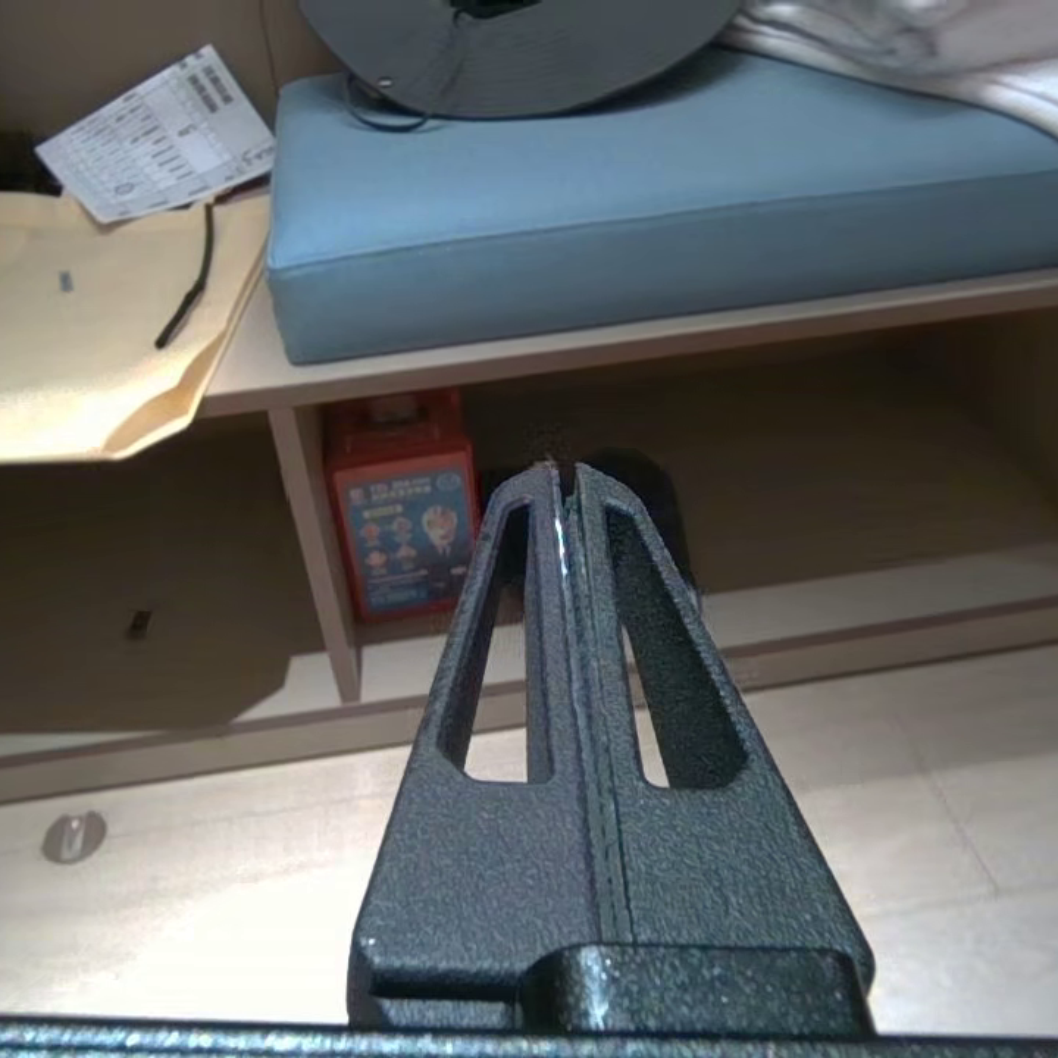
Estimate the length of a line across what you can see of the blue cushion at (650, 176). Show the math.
Real size ≈ 57.2 cm
Edge pixels: (271, 226), (1032, 127)
Apparent size = √((1032 − 271)² + (226 − 127)²) = 767 px
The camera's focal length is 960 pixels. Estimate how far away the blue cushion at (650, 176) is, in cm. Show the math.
Depth = focal length × real size ÷ apparent size = 960 × 57.2 ÷ 767 = 71.6 cm
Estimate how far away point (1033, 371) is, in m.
1.065
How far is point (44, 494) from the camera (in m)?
1.187
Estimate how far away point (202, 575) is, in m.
1.063
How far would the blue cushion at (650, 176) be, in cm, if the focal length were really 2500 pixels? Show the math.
Depth = focal length × real size ÷ apparent size = 2500 × 57.2 ÷ 767 = 186.4 cm
